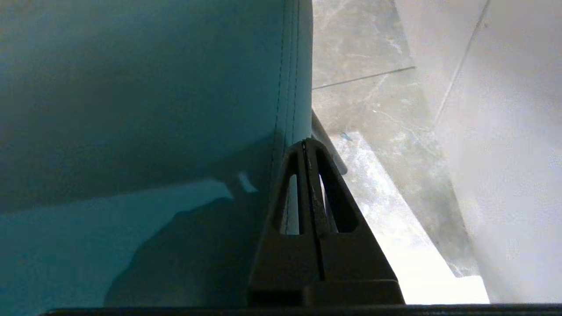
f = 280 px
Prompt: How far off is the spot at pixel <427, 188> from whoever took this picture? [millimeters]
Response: 671 millimeters

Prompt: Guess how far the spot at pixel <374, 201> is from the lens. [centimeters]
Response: 69.6 centimeters

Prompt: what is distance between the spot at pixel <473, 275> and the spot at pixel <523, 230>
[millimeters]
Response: 275 millimeters

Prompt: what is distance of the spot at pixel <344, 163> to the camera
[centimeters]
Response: 75.3 centimeters

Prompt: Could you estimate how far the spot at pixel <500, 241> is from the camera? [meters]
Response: 0.437 meters

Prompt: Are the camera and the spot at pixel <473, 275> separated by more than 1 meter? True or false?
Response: false

